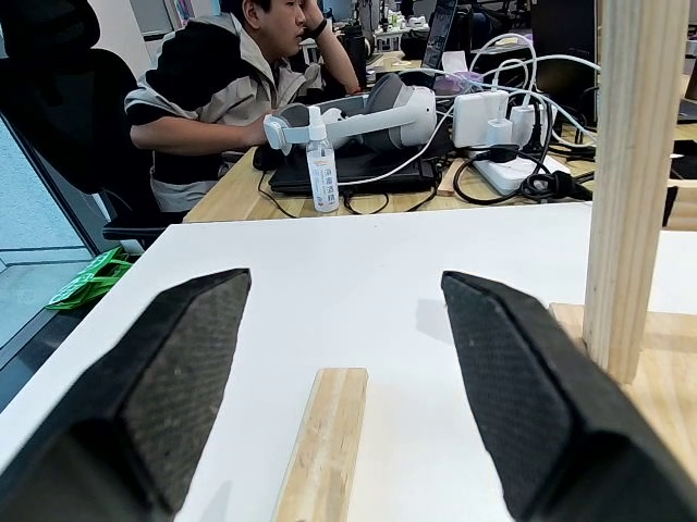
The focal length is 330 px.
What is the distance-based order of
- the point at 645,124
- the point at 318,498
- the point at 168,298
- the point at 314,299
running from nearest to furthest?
the point at 168,298 < the point at 645,124 < the point at 318,498 < the point at 314,299

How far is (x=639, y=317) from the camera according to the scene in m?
0.18

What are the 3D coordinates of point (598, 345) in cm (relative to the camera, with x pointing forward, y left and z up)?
(20.5, -15.6, -4.7)

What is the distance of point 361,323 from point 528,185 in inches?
11.98

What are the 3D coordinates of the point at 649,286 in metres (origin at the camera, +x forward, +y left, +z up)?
(0.174, -0.160, -0.009)

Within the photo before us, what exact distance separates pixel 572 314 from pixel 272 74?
93.0 centimetres

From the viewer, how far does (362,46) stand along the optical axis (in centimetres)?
113.5

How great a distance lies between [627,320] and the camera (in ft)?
0.60

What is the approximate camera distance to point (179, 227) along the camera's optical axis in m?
0.48

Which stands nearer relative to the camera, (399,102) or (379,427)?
(379,427)

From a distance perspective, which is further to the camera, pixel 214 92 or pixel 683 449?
pixel 214 92

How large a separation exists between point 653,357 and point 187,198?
95.7cm

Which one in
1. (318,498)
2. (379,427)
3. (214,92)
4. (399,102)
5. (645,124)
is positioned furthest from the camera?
(214,92)

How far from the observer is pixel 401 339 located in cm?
27.8

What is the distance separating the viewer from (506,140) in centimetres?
51.0

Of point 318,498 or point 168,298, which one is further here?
point 318,498

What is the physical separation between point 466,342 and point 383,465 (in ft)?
0.52

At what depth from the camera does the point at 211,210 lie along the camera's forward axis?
541mm

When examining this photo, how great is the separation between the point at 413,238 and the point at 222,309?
0.34 meters

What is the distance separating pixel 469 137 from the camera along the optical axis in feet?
1.79

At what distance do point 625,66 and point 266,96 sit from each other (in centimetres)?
91.7

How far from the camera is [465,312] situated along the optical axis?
8.3 cm

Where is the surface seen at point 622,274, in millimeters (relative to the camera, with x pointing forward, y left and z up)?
(173, -145, -3)
